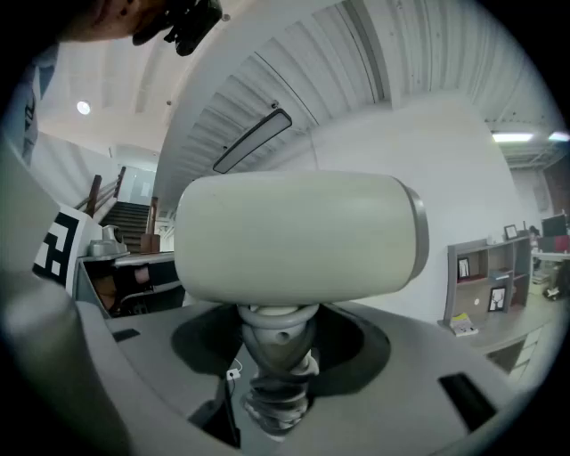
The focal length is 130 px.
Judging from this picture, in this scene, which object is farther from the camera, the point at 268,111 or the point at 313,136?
the point at 313,136

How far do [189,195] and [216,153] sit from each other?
2.22 meters

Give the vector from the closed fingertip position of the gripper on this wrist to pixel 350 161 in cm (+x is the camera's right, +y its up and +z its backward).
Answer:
(67.2, 71.4, -109.6)

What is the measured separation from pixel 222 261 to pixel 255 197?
3.4cm

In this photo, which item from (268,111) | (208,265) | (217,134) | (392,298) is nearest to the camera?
(208,265)

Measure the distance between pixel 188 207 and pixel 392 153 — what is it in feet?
5.04

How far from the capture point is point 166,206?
3079mm

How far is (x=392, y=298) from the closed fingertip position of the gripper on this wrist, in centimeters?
114.1

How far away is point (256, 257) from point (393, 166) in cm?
145.2

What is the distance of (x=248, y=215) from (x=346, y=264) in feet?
0.16

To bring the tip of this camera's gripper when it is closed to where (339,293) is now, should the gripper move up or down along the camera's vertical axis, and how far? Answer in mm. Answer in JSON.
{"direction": "up", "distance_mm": 18}

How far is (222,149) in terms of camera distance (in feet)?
5.51

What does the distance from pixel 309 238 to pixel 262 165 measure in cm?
221.7

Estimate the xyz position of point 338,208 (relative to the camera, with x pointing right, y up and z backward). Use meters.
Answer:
(0.025, 0.008, -0.059)

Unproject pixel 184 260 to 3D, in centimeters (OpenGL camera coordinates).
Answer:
(-5.2, -1.8, -6.0)

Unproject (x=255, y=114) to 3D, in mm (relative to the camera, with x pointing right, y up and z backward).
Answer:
(-329, 1262, -1232)

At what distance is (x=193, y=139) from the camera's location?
1.38 meters

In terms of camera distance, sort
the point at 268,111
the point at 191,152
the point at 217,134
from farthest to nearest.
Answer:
1. the point at 191,152
2. the point at 217,134
3. the point at 268,111

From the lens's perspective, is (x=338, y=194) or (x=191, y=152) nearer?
(x=338, y=194)

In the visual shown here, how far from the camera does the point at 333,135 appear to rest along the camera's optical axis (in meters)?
1.33

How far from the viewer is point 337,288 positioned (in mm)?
62

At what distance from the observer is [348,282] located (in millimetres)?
61

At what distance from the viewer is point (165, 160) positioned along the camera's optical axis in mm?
1425

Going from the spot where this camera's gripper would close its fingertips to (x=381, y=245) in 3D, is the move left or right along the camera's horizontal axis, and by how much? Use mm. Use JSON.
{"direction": "right", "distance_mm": 54}

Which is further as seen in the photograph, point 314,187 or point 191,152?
point 191,152

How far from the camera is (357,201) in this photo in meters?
0.06

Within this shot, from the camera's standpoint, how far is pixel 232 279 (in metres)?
0.06
